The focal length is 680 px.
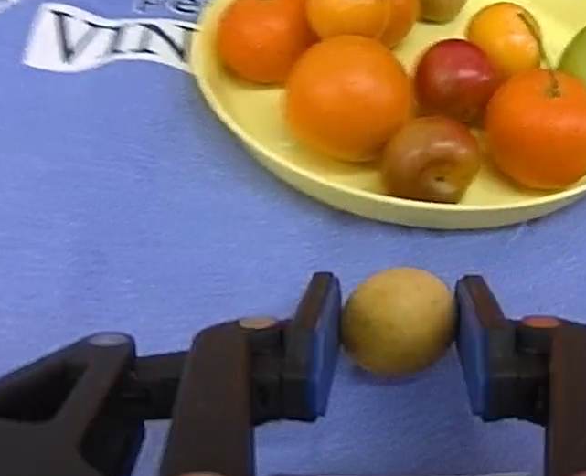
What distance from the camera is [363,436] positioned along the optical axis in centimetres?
16.6

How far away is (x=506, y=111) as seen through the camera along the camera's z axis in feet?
0.71

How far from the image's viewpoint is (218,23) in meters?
0.26

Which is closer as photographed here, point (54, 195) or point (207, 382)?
point (207, 382)

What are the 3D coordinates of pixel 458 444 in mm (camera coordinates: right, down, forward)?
(39, 52, 163)

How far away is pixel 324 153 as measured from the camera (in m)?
0.23

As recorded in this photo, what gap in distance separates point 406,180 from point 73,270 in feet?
0.34

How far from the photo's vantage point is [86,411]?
8.1 cm

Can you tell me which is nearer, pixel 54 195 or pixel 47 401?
pixel 47 401

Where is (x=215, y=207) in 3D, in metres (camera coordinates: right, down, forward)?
(-0.024, -0.009, 0.216)

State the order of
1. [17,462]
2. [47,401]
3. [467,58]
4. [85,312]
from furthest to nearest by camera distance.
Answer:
[467,58], [85,312], [47,401], [17,462]

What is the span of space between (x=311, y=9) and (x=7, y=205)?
132mm

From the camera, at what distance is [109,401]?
0.288 feet

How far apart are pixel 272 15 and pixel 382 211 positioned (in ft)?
0.32

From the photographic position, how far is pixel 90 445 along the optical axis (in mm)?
78

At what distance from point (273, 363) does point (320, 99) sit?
0.438ft

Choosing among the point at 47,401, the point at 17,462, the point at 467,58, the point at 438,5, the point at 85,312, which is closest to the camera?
the point at 17,462

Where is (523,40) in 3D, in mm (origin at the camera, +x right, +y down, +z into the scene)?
(88, -75, 247)

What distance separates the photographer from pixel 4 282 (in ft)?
0.63

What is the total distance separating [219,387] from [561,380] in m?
0.04

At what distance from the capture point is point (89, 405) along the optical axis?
0.271 feet

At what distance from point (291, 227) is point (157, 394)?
118 mm

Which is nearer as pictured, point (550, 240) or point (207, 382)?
point (207, 382)
